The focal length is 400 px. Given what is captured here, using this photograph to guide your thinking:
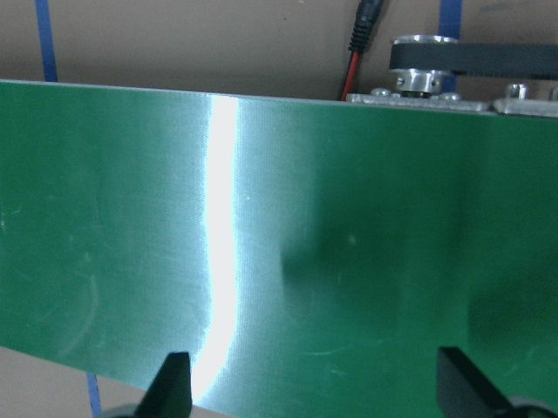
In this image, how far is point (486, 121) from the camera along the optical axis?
5.55 inches

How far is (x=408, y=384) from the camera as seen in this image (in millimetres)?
171

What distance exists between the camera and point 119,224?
0.646ft

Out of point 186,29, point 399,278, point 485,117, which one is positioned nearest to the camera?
point 485,117

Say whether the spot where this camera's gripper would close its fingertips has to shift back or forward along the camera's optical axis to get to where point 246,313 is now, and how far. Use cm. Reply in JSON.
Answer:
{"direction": "forward", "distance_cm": 2.7}

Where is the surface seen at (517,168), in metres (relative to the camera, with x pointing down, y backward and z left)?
(-0.013, -0.142, -0.082)

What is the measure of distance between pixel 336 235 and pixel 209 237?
0.192 ft

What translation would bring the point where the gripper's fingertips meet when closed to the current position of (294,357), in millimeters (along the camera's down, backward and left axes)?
(9, -24, 6)

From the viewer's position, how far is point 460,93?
202 millimetres

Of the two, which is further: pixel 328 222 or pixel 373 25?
pixel 373 25

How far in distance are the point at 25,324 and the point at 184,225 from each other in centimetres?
12.1

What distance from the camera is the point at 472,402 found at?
0.385ft

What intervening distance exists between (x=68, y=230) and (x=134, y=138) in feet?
0.210

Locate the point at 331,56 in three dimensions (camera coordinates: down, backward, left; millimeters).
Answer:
(-80, -215, -25)

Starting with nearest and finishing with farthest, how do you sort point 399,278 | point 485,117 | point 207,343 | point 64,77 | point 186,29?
point 485,117, point 399,278, point 207,343, point 186,29, point 64,77

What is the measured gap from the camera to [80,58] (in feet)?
0.841

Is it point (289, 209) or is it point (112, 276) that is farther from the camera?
point (112, 276)

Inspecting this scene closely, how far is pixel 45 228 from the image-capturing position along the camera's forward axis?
210 millimetres

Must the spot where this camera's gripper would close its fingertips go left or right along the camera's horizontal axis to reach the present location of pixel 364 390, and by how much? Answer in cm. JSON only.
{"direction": "right", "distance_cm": 2.4}

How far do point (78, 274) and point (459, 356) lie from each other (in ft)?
0.598

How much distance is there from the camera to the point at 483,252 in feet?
0.500

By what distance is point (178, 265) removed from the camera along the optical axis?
0.192 metres

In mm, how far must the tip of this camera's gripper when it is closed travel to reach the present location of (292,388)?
37

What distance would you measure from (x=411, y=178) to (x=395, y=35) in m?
0.092

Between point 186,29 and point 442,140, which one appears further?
point 186,29

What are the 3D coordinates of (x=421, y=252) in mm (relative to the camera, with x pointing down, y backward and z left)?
(18, -159, -54)

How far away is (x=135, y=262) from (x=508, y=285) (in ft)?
0.541
